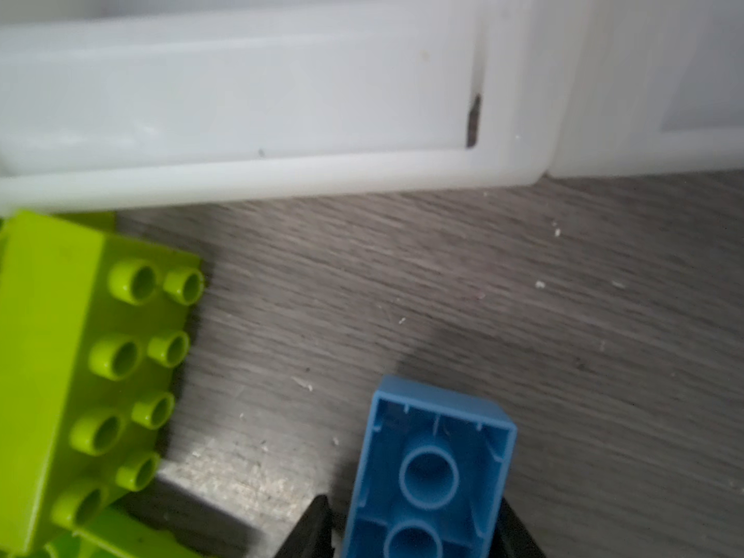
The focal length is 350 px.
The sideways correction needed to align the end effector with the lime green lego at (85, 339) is 6 centimeters to the left.
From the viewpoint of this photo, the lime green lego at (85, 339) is 7 centimeters away.
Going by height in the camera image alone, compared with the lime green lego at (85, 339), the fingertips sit lower.
